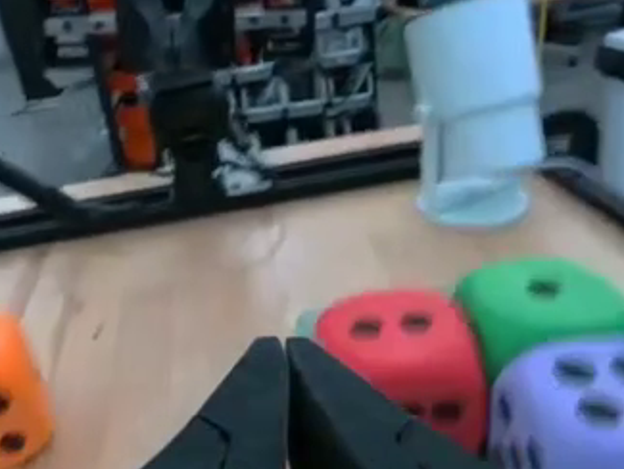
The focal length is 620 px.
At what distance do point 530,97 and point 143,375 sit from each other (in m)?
0.386

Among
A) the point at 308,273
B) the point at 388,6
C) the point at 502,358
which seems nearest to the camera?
the point at 502,358

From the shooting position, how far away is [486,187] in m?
0.616

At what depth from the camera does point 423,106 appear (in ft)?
1.871

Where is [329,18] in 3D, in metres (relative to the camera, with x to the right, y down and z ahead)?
(0.043, -0.630, 1.901)

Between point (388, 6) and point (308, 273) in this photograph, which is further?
point (388, 6)

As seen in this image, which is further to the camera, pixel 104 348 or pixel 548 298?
pixel 104 348

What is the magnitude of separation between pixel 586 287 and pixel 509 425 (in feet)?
0.307

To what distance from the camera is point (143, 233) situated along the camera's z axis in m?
0.646

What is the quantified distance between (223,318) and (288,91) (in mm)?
1579

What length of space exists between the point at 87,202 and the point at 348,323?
0.427 metres

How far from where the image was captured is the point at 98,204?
2.182 ft

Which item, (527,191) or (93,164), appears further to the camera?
(93,164)

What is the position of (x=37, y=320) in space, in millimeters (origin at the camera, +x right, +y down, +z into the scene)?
(-238, 74, 520)

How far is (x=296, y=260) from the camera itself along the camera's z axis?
57.8 cm

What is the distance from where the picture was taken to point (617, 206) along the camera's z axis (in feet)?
1.918

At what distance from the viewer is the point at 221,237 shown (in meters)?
0.627

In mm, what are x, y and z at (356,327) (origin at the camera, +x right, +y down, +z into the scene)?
(23, 51, 347)

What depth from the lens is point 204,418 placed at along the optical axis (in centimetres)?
7.4

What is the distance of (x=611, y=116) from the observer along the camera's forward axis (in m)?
2.016

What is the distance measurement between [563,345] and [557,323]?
0.054 feet

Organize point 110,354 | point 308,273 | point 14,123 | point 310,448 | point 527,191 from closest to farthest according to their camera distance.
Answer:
point 310,448
point 110,354
point 308,273
point 527,191
point 14,123

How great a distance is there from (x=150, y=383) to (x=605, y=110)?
1.927 m
